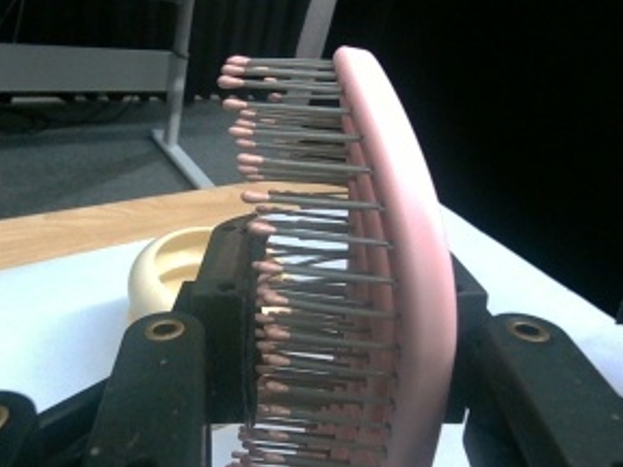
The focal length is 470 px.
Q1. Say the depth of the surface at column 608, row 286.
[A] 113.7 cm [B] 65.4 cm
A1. [A]

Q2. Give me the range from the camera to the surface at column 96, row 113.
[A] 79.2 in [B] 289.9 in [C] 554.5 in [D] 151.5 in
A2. [A]

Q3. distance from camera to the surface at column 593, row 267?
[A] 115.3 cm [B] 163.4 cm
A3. [A]

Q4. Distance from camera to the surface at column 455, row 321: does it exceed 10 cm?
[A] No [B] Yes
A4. [A]

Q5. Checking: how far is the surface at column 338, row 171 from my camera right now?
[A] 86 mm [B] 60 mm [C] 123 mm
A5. [A]

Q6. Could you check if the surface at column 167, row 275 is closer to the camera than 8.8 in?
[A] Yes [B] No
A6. [B]

